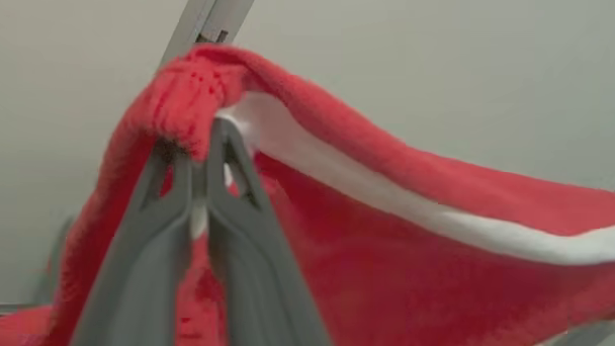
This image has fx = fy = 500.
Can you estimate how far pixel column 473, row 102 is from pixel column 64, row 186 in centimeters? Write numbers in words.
fifty-nine centimetres
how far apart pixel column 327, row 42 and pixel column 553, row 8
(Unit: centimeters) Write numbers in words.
thirty-six centimetres
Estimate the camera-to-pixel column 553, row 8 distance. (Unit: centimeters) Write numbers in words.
seventy-four centimetres
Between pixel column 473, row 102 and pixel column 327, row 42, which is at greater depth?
pixel column 473, row 102
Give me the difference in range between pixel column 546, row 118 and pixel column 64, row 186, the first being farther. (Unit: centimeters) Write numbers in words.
thirty-eight centimetres
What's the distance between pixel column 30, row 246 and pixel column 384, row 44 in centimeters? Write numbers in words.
forty-nine centimetres
